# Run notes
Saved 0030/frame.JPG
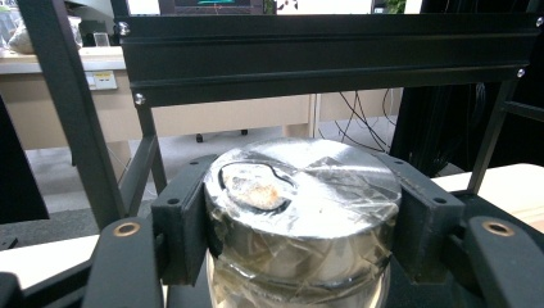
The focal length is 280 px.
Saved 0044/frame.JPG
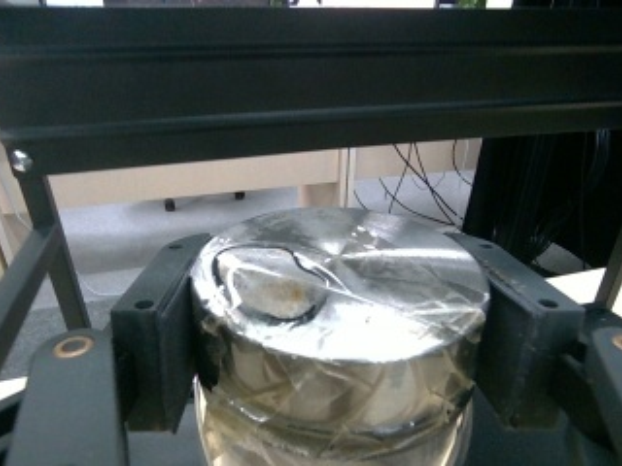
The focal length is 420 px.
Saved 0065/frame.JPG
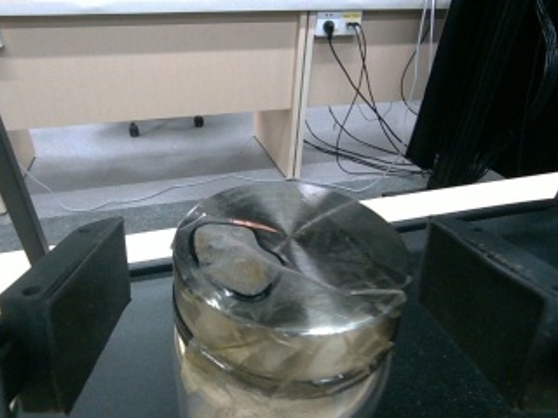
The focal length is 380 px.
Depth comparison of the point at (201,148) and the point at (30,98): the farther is the point at (201,148).
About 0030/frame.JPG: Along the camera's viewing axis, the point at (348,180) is 8.3 cm out.
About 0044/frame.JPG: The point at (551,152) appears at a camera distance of 126.3 cm.
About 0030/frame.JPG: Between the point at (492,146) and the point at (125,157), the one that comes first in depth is the point at (492,146).
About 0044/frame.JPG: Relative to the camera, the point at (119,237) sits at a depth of 185.6 cm.
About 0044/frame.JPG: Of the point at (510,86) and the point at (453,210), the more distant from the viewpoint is the point at (453,210).
